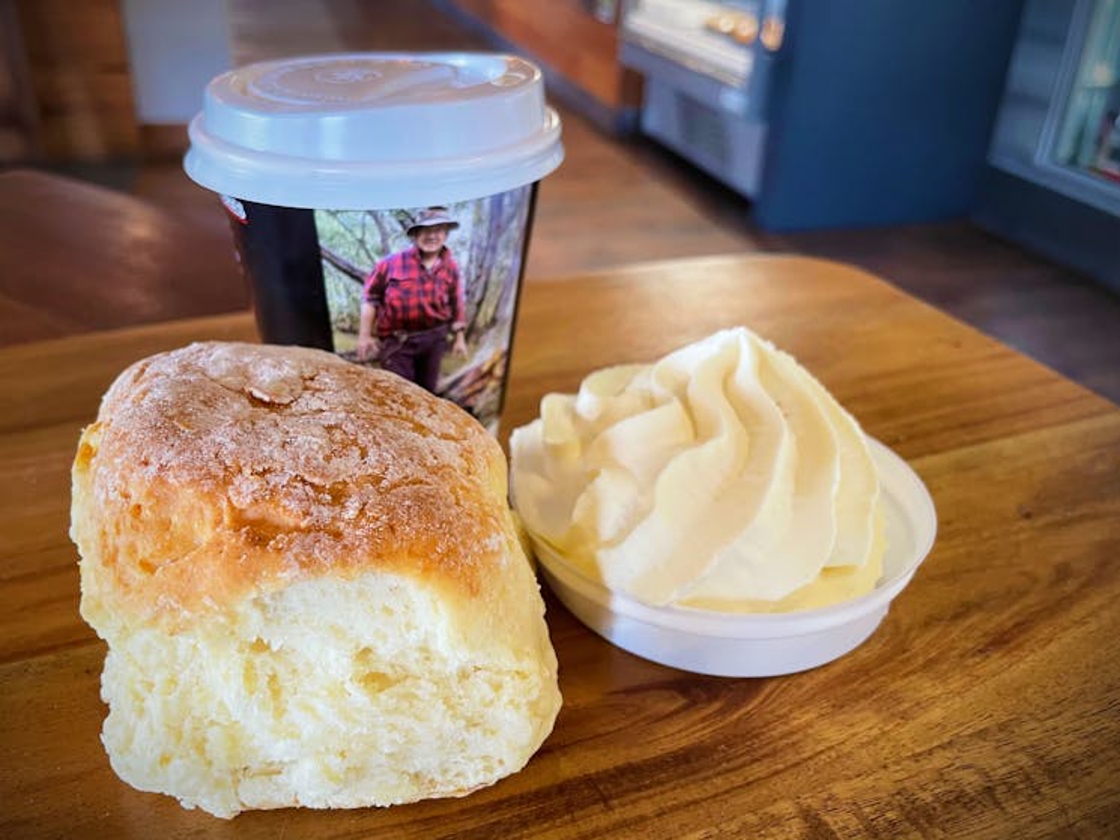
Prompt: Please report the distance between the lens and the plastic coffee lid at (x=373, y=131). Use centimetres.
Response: 33.1 centimeters

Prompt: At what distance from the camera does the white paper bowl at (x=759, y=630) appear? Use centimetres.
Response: 31.8 centimeters

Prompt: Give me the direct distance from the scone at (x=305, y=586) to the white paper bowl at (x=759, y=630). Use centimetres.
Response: 9.8 centimeters

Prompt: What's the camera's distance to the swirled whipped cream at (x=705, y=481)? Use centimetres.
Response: 34.0 centimeters

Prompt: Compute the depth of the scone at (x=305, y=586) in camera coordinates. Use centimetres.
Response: 28.5 centimeters

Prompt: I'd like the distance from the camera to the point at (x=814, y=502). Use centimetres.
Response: 33.7 centimeters

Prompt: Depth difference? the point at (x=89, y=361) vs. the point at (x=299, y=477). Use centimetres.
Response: 14.9 centimeters

